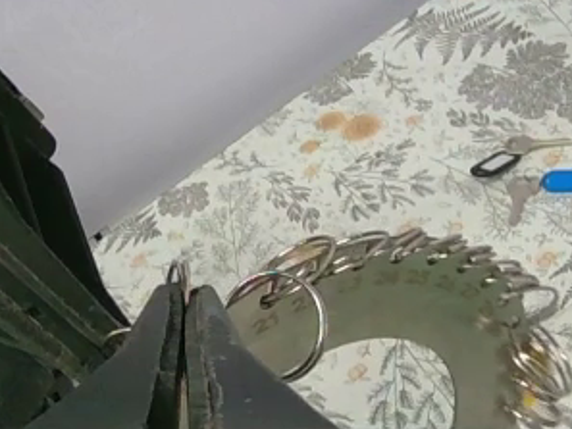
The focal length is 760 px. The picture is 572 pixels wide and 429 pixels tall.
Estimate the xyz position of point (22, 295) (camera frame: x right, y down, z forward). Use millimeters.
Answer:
(-56, 17, 156)

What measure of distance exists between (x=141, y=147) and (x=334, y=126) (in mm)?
229

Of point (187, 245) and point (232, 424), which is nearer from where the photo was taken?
point (232, 424)

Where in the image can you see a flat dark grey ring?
(445, 314)

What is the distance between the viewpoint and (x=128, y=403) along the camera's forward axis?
0.283 feet

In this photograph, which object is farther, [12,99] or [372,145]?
[372,145]

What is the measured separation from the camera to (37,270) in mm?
156

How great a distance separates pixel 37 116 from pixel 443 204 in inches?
19.35

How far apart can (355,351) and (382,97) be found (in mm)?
309

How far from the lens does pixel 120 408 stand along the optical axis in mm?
85

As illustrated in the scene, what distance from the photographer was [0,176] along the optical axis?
7.00 inches

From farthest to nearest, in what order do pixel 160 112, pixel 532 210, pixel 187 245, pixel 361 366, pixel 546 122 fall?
pixel 160 112, pixel 187 245, pixel 546 122, pixel 532 210, pixel 361 366

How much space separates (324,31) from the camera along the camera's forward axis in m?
0.918

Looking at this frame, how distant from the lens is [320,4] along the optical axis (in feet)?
2.946

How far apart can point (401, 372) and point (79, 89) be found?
0.457 metres

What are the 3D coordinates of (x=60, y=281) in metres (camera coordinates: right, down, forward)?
(-0.048, 0.015, 0.158)

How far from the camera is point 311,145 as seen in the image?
2.568 feet

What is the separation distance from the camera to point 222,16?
83.9 cm
